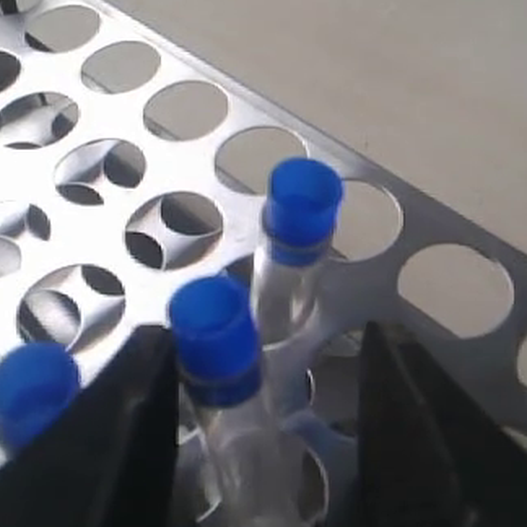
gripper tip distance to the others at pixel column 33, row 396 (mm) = 35
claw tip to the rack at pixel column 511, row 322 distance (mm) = 51
